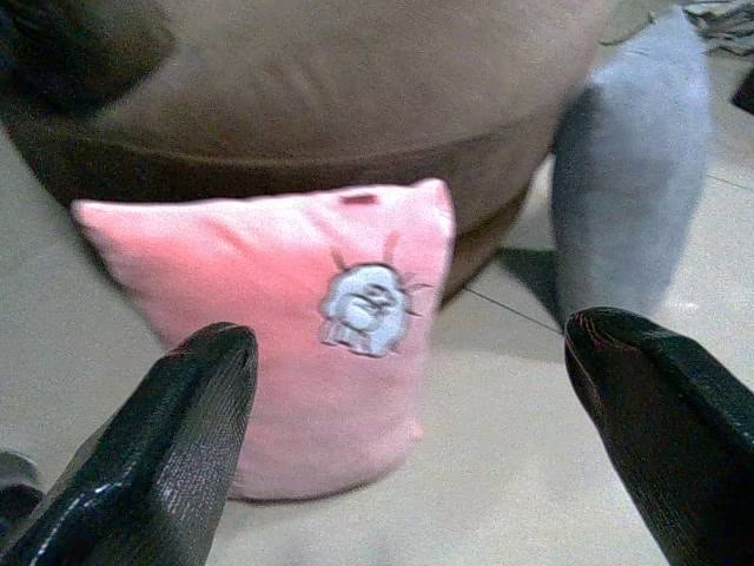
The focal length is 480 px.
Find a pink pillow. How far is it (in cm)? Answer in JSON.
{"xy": [333, 274], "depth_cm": 34.8}
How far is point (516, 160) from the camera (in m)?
0.512
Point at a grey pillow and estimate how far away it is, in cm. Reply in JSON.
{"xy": [634, 132], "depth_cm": 48.7}
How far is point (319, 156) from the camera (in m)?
0.395
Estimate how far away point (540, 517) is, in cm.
54.0
